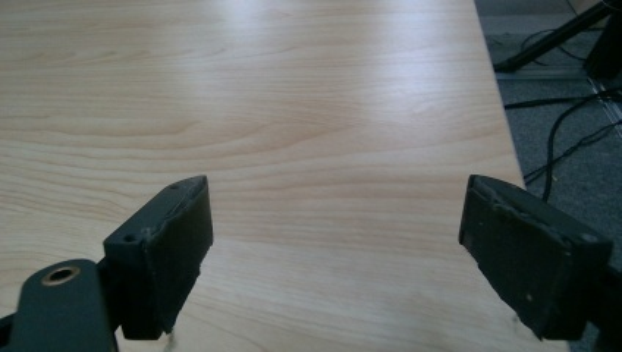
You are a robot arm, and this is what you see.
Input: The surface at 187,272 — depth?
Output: 8 cm
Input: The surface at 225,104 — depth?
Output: 24 cm
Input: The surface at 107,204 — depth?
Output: 19 cm
